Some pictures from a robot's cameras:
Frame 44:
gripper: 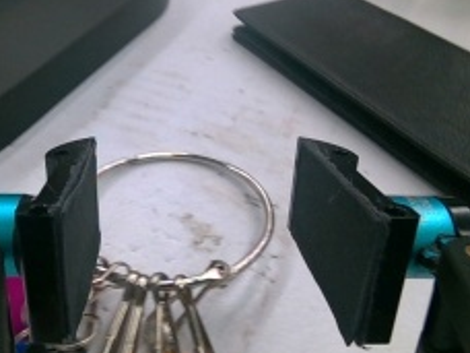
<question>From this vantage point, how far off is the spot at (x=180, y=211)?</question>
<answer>Roughly 20.1cm</answer>
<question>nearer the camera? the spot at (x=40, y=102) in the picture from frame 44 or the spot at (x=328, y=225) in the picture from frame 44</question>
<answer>The spot at (x=328, y=225) in the picture from frame 44</answer>
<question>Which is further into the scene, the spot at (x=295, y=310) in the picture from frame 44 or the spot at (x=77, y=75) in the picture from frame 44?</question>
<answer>The spot at (x=77, y=75) in the picture from frame 44</answer>
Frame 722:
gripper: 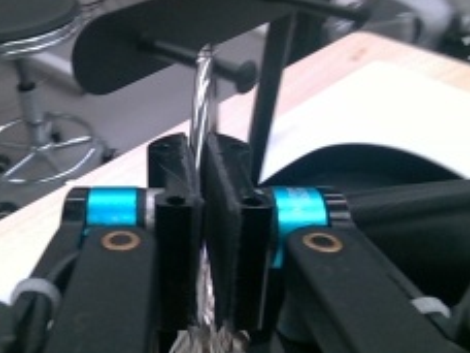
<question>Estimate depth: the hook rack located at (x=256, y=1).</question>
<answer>Roughly 17.5cm</answer>
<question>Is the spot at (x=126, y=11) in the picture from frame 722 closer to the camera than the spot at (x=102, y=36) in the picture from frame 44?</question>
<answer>Yes</answer>
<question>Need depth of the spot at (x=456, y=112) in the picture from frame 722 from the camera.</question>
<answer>Roughly 48.0cm</answer>
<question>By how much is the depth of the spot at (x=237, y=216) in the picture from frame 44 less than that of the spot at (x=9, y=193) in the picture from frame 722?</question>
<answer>96.8cm</answer>
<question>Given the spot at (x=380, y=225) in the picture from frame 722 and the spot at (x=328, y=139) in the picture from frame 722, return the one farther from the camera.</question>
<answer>The spot at (x=328, y=139) in the picture from frame 722</answer>
